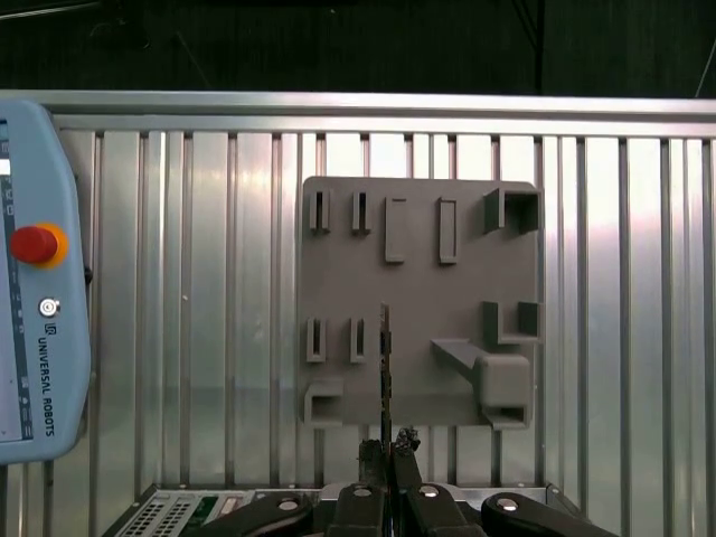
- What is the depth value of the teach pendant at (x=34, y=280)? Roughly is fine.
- 354mm
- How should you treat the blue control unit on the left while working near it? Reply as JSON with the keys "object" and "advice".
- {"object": "blue control unit", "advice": "Keep clear of it and avoid bumping its screen or pressing the red button."}
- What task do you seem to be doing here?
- Possibly assembling parts on a grey fixture board.
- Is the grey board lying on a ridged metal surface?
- Yes, it is.
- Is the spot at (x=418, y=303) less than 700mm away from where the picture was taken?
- yes
